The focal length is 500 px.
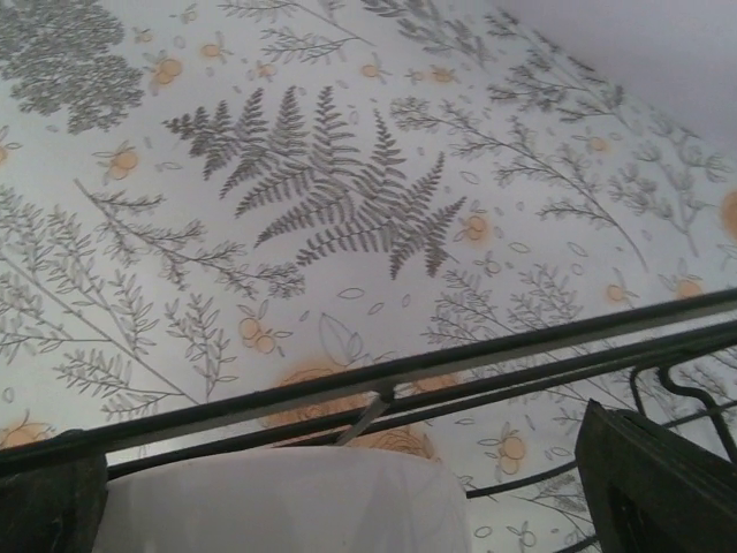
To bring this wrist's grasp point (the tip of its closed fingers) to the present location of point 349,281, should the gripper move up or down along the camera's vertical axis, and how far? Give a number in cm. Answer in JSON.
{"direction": "up", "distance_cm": 3.2}

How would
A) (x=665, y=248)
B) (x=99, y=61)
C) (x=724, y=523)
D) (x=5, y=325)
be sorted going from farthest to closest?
(x=665, y=248), (x=99, y=61), (x=5, y=325), (x=724, y=523)

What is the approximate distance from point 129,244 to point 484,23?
0.797 feet

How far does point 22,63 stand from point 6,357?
15.4cm

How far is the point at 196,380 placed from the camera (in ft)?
0.680

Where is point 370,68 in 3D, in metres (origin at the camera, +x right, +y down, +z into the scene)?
(0.000, -0.117, 0.279)

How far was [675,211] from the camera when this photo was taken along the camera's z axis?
284mm

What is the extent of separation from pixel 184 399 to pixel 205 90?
6.27 inches

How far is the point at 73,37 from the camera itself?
252mm

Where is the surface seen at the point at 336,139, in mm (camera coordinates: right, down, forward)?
(-17, -72, 260)

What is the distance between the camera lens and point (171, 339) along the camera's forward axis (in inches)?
8.30

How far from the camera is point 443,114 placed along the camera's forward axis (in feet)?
0.912

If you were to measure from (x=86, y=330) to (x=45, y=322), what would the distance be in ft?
0.059

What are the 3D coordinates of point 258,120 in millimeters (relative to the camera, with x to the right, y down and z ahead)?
(-58, -81, 255)

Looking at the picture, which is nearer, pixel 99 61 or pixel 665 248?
pixel 99 61

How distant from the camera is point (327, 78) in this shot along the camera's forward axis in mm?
272

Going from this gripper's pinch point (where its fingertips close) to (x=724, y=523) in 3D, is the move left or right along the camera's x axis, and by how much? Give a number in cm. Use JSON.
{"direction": "right", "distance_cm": 5.0}

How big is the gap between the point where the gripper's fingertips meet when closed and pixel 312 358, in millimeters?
127

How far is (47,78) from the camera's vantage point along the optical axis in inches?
9.48

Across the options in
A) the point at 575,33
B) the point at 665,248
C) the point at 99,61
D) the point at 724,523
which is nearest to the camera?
the point at 724,523

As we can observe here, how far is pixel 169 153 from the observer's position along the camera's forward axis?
24.0 centimetres

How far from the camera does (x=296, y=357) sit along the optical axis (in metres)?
0.219

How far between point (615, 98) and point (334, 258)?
201mm

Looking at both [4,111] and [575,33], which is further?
[575,33]

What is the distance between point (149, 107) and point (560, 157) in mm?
222

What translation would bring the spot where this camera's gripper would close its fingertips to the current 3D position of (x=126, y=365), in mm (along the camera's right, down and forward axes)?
(-98, 4, 109)

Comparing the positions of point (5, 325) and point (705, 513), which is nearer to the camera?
point (705, 513)
